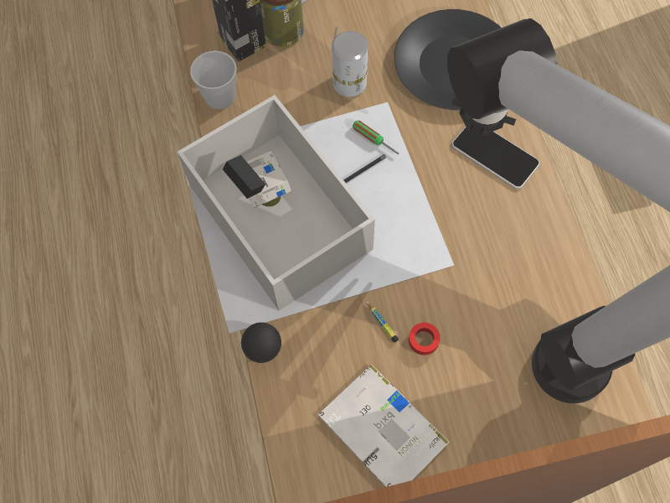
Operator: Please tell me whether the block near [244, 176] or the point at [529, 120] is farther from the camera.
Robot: The block near [244, 176] is further away.
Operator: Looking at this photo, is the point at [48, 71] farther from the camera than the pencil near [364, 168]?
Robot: Yes.
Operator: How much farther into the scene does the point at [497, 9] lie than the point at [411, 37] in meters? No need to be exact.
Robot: 0.9 metres, approximately.
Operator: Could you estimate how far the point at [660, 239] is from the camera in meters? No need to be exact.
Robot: Close to 2.2 metres.
